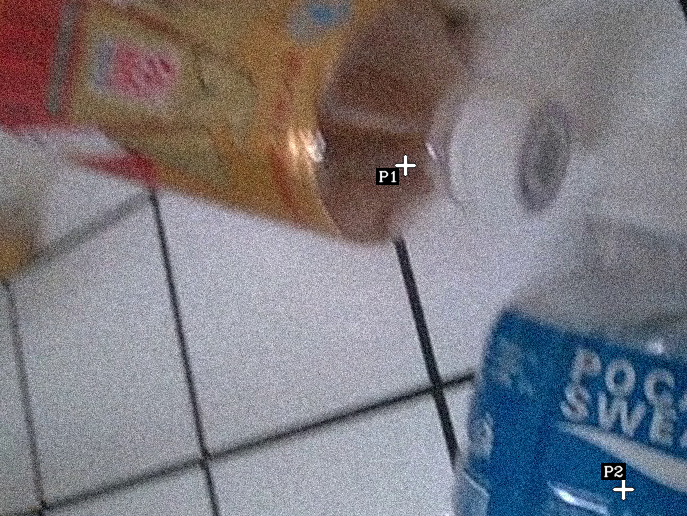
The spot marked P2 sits 14 centimetres from the camera.
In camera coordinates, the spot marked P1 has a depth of 21 centimetres.
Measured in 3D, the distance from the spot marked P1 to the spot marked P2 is 10 centimetres.
